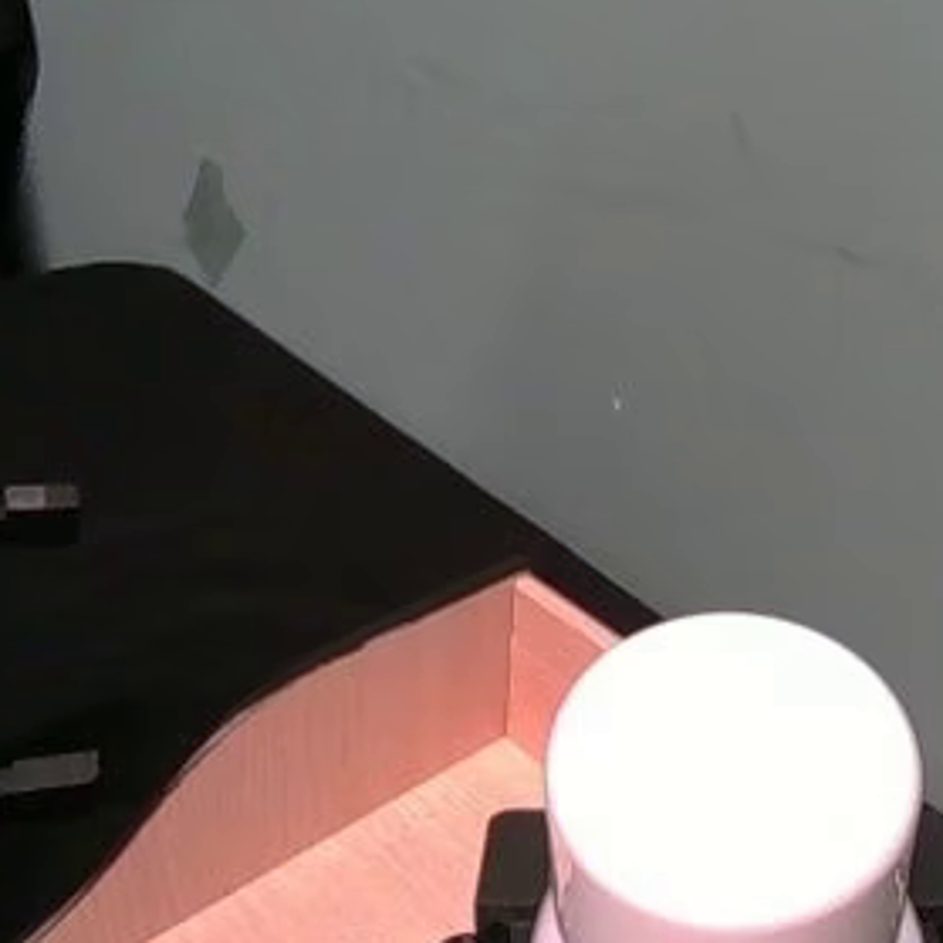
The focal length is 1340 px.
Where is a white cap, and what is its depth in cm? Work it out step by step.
Position in the image: (728, 755)
Endpoints: (552, 834), (914, 834)
Apparent span = 914 - 552 = 362 px
Actual span: about 3.2 cm
Depth = focal length * actual span / apparent span = 1340 * 3.2 / 362 = 11.8 cm
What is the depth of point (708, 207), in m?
0.49
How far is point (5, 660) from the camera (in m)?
0.50
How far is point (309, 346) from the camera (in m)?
0.73
